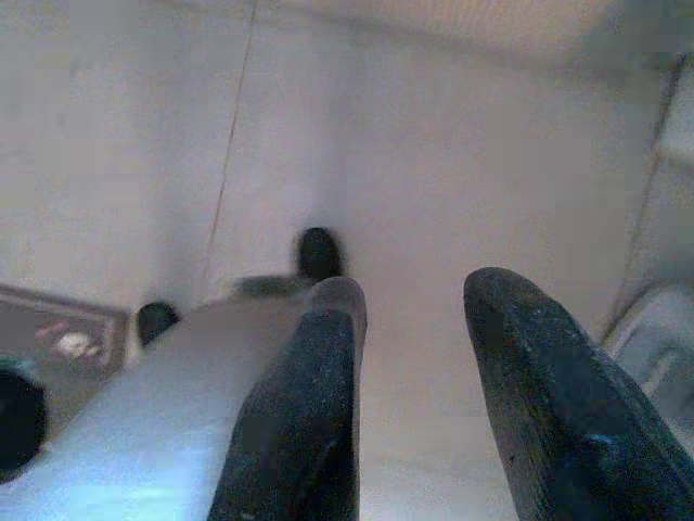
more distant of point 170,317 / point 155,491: point 170,317
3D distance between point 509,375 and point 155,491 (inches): 3
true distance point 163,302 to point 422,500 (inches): 19
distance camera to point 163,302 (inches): 25
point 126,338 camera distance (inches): 25
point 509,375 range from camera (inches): 3
